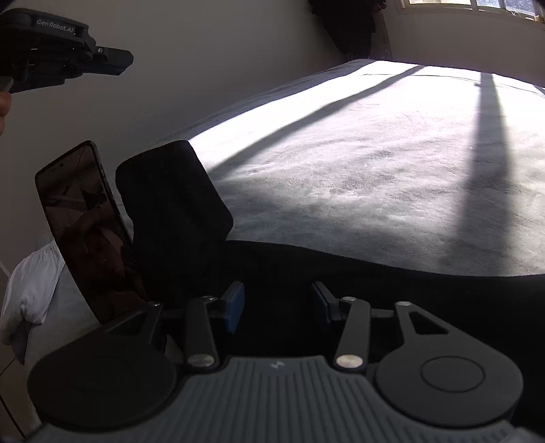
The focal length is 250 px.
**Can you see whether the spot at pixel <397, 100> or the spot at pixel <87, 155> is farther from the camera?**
The spot at pixel <397, 100>.

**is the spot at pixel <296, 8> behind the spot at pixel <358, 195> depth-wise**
Yes.

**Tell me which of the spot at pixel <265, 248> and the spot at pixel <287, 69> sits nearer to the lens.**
The spot at pixel <265, 248>.

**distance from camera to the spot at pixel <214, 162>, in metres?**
0.417 meters.

